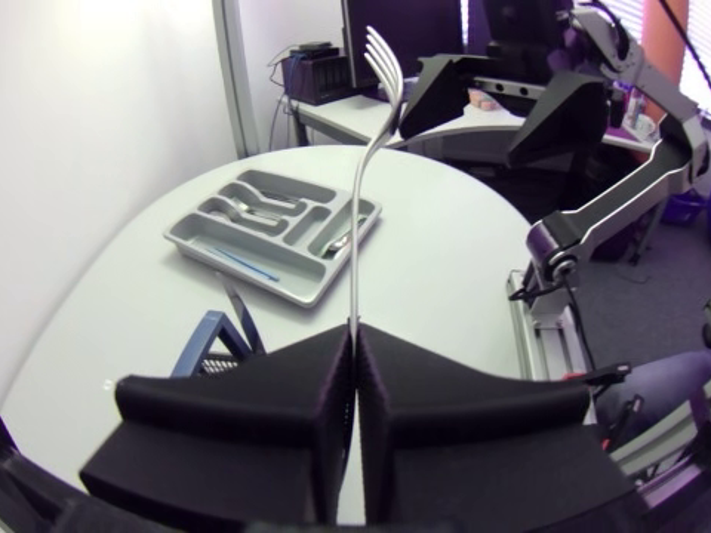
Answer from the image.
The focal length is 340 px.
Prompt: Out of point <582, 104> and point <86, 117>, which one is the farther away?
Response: point <86, 117>

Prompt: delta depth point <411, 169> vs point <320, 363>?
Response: 77 cm

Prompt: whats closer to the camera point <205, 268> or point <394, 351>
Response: point <394, 351>

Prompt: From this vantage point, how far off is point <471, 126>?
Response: 108 cm

